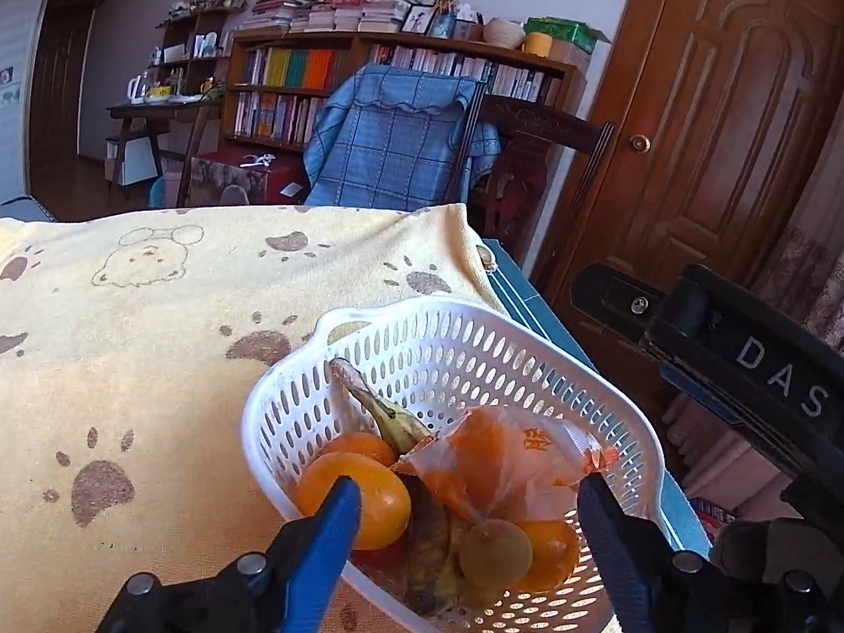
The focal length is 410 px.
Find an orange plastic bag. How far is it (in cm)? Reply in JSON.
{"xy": [504, 463], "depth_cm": 16.1}
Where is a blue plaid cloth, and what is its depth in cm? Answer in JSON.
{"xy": [385, 139], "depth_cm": 114.0}
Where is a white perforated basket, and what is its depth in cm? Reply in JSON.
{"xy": [441, 357], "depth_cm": 25.3}
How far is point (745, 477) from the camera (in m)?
1.043
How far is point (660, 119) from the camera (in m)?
1.112
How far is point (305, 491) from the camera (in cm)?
14.4
